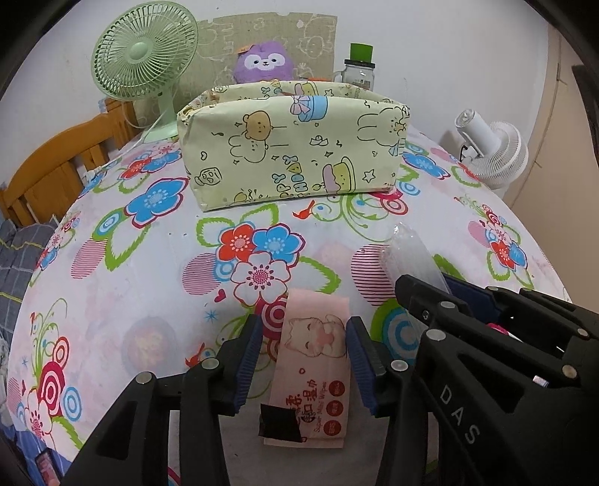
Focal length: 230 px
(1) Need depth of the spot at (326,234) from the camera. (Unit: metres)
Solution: roughly 0.186 m
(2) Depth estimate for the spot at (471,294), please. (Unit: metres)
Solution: roughly 0.099 m
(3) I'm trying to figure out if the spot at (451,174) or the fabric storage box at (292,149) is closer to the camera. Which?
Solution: the fabric storage box at (292,149)
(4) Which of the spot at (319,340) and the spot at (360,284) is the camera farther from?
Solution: the spot at (360,284)
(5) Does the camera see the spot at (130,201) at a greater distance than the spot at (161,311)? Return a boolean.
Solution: true
